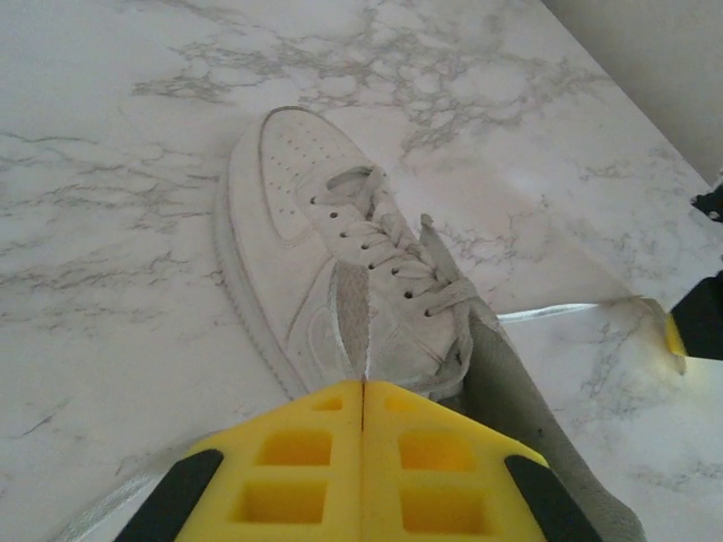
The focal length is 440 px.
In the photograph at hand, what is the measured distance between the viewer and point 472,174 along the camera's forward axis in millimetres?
375

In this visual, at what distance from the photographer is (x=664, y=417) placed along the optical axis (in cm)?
31.9

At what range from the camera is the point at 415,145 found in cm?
36.8

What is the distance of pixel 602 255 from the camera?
383 mm

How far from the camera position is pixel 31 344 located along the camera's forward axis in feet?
0.678

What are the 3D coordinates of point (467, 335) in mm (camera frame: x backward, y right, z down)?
(-162, 39, 24)

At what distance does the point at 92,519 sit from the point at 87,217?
0.501 ft

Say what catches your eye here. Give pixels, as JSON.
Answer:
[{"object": "sneaker", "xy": [338, 260]}]

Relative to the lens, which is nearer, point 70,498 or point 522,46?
point 70,498

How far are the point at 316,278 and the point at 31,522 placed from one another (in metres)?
0.153

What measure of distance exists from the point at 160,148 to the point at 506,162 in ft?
0.941

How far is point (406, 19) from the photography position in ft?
1.501

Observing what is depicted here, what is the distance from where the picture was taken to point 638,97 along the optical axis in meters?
0.586

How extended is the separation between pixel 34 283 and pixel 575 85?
1.838ft

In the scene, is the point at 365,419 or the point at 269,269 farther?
the point at 269,269

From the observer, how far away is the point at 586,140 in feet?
1.526

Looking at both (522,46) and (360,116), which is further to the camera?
(522,46)

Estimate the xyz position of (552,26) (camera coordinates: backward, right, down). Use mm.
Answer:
(-575, 253, -319)
